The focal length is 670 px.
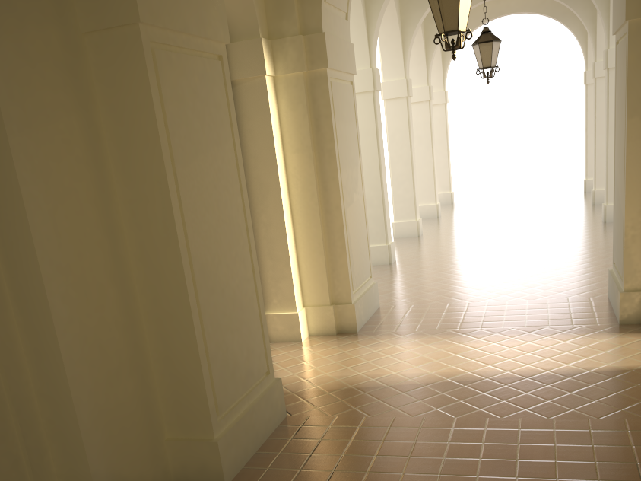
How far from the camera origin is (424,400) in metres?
6.71

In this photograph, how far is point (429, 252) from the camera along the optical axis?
15.6 metres

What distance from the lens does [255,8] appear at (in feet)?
29.2

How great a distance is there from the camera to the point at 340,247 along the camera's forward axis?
950 cm

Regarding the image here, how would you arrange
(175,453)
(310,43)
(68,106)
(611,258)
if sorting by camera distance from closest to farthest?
(68,106) < (175,453) < (310,43) < (611,258)

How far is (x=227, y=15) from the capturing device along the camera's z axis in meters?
8.99

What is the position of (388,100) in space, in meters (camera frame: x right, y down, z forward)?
(1.75, -3.53, 18.01)

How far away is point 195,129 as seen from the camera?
18.2 feet

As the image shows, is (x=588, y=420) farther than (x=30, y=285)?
Yes

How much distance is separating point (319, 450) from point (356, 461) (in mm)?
443

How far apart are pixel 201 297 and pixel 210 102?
166cm

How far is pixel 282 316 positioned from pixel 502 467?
15.8 feet

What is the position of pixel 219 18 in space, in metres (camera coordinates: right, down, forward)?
(-0.86, -1.86, 6.10)

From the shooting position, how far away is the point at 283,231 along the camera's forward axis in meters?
9.28

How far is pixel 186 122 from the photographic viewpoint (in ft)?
17.8

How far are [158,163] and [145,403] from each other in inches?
73.9

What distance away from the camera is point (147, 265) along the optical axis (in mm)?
5248

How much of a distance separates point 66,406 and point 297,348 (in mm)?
4901

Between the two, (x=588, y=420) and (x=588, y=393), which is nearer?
(x=588, y=420)

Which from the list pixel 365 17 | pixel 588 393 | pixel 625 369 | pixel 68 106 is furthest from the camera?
pixel 365 17

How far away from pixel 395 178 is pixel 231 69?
9.72 m

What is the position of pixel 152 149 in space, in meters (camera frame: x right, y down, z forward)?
(-1.23, -0.65, 5.06)

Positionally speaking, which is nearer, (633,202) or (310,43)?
(633,202)
